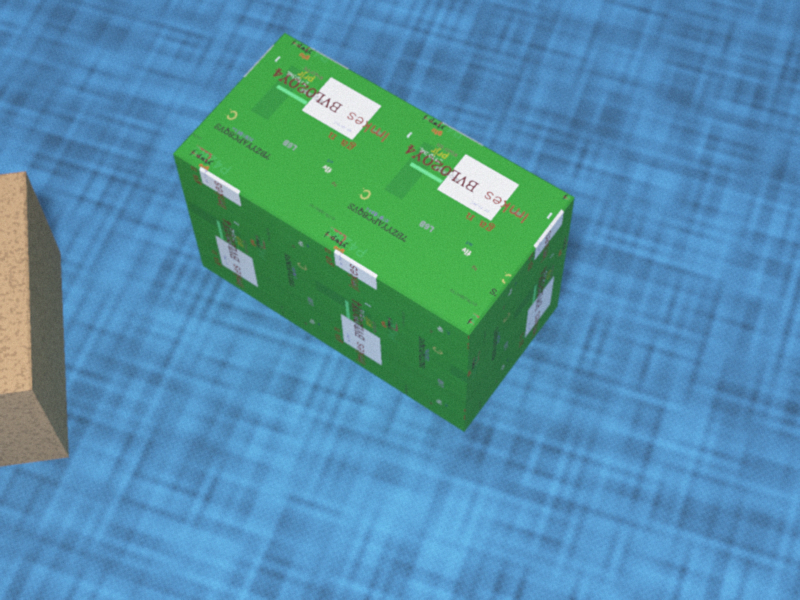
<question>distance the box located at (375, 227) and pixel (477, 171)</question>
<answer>The distance is about 40 millimetres.</answer>
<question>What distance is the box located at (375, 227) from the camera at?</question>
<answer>It's about 491 millimetres away.</answer>
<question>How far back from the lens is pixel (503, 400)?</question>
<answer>About 546 millimetres.</answer>
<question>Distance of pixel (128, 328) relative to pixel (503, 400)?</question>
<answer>Just about 141 millimetres.</answer>
